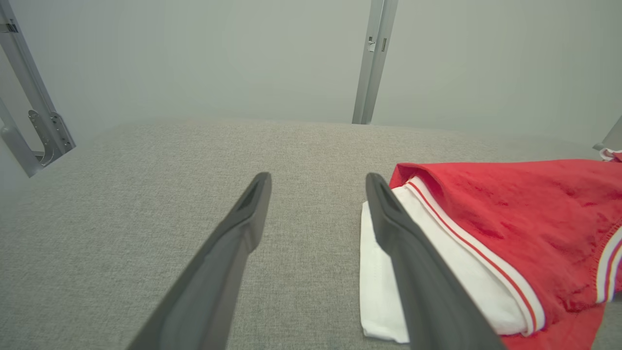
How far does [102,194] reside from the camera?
25.9 centimetres

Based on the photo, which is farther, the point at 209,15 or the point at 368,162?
the point at 209,15

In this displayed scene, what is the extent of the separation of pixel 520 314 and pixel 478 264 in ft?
0.134

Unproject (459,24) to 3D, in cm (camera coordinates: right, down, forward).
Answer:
(41.2, -39.6, 64.7)

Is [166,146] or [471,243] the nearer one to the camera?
[471,243]

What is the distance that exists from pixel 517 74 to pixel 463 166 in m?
0.742

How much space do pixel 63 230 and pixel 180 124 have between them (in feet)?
0.839

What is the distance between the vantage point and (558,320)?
0.167m

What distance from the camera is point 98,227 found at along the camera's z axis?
0.723 feet

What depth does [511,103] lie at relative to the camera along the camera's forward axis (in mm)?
779

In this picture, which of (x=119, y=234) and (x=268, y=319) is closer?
(x=268, y=319)

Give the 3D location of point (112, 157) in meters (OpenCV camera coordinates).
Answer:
(-0.283, -0.011, 0.323)

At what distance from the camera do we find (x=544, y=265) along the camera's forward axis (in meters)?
0.179

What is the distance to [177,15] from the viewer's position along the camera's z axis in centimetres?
60.6

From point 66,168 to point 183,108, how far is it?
48.9cm

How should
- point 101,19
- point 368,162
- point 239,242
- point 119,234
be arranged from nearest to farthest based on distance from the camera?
1. point 239,242
2. point 119,234
3. point 368,162
4. point 101,19

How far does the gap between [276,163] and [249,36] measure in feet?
1.616

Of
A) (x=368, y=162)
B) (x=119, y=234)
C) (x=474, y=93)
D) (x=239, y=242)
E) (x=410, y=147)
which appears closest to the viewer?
(x=239, y=242)

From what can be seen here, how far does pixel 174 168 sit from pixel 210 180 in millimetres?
58

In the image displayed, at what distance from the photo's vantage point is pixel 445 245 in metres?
0.204

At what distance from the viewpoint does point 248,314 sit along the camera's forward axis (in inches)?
6.73

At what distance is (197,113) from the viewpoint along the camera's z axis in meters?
0.759

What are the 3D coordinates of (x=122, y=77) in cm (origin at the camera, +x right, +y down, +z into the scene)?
(-57.2, -26.6, 68.6)
